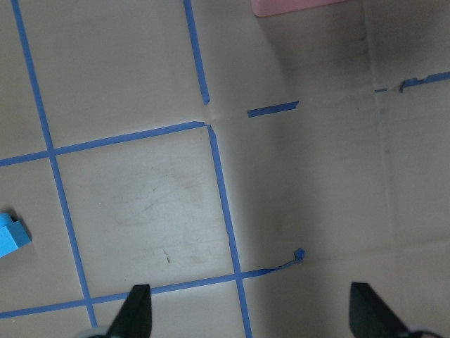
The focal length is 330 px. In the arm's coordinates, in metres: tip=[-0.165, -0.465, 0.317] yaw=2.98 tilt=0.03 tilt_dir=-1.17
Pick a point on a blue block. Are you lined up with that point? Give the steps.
Blue block: at (15, 237)
Spot straight below the gripper: (240, 190)
Gap right in the image ≈ -0.328 m
Gap up in the image ≈ -0.059 m
Image right, in the arm's axes = (cos(yaw), sin(yaw)) = (cos(2.98), sin(2.98)) = (-0.987, 0.161)
Image up, in the arm's axes = (-sin(yaw), cos(yaw)) = (-0.161, -0.987)
Move = gap right × image right + gap up × image up = -0.328 × (-0.987, 0.161) + (-0.059) × (-0.161, -0.987) = (0.333, 0.005) m
Target = tip + move = (-0.165, -0.465) + (0.333, 0.005) = (0.168, -0.460) m
Distance to move = √(0.333² + 0.005²) = 0.333 m
Lined up (within 0.02 m)? 0.333 ≥ 0.02, so no
